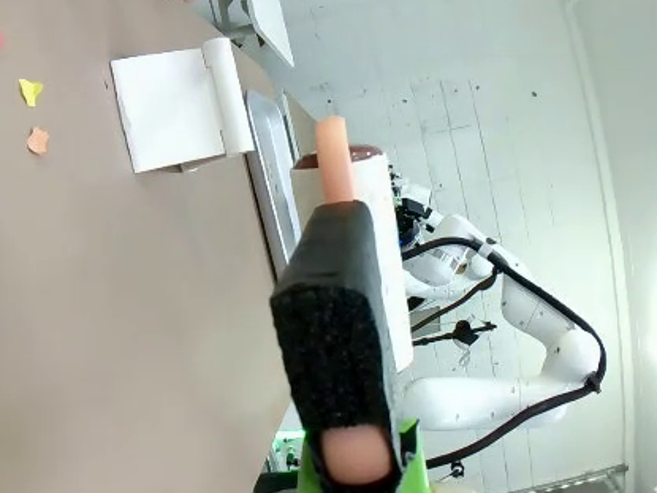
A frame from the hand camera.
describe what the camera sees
A gripper's view, turned sideways, of a brown tabletop with a few small scraps, a white pad and a metal tray, with more equipment and a pale wall beyond.

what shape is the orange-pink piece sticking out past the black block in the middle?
It's a narrow rod with a blunt end.

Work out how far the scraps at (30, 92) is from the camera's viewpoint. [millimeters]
330 millimeters.

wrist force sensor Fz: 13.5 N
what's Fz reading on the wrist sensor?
Fz is reading 13.5 N.

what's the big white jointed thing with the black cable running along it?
a robot arm

